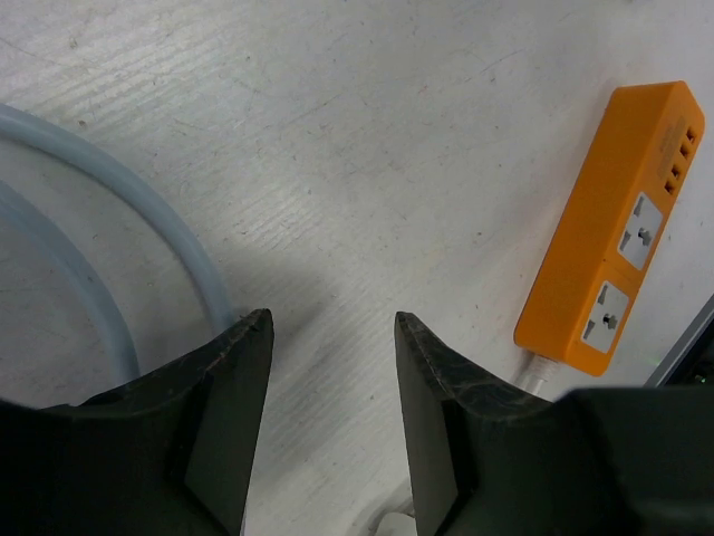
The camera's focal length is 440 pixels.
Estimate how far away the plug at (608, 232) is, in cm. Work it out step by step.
Real size ≈ 15.3 cm
Edge pixels: (556, 359), (670, 83)
Apparent size = √((670 - 556)² + (359 - 83)²) = 299 px
Depth = focal length · real size / apparent size = 440 · 15.3 / 299 = 22.5 cm
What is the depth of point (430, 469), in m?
0.083
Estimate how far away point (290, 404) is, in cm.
17.4
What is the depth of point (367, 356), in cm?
19.0
